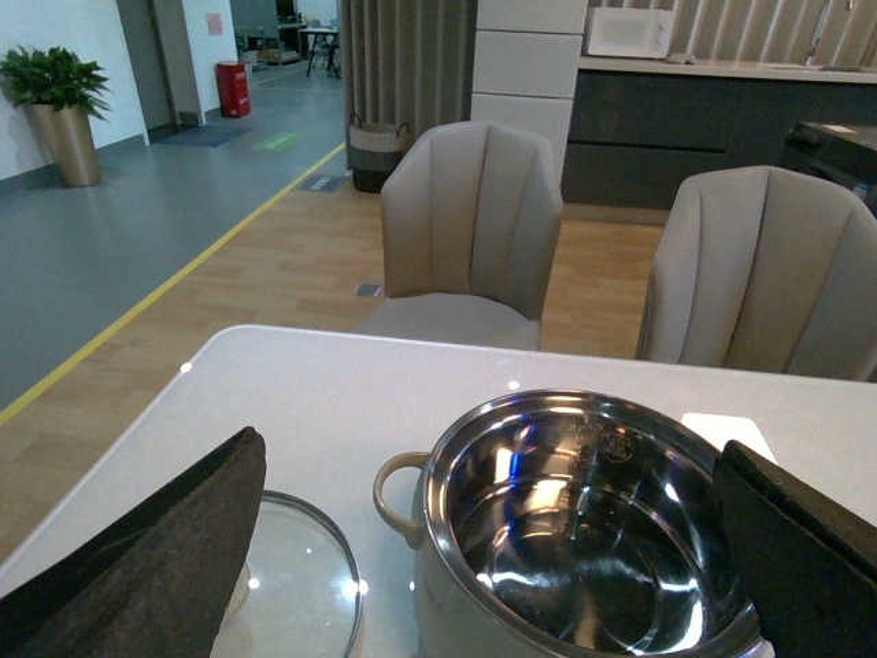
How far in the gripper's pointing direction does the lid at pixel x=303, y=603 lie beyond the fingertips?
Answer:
about 20.5 centimeters
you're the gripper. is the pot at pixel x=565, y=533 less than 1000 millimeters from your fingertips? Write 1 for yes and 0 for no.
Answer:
1
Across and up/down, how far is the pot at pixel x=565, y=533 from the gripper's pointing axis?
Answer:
10.1 centimeters right and 31.0 centimeters down
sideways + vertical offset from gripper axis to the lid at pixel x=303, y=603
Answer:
12.0 centimeters left and 35.1 centimeters down
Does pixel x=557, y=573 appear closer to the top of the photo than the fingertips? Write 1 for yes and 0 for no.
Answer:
0
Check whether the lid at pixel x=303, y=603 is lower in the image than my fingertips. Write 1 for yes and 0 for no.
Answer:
1
